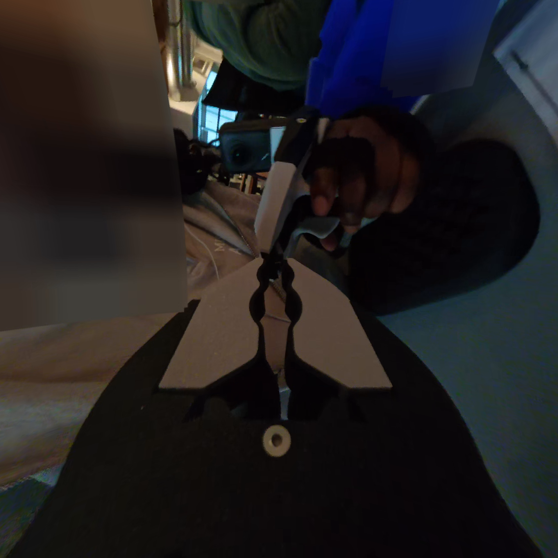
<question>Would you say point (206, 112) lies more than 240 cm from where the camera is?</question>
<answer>Yes.</answer>
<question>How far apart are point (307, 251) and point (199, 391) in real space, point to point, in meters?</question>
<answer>0.24 m.</answer>
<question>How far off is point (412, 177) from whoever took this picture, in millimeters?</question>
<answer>164 mm.</answer>
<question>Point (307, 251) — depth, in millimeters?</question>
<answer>292 mm.</answer>
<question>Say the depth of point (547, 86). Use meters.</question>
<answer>0.15 m.</answer>
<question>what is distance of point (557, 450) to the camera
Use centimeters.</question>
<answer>12 cm.</answer>
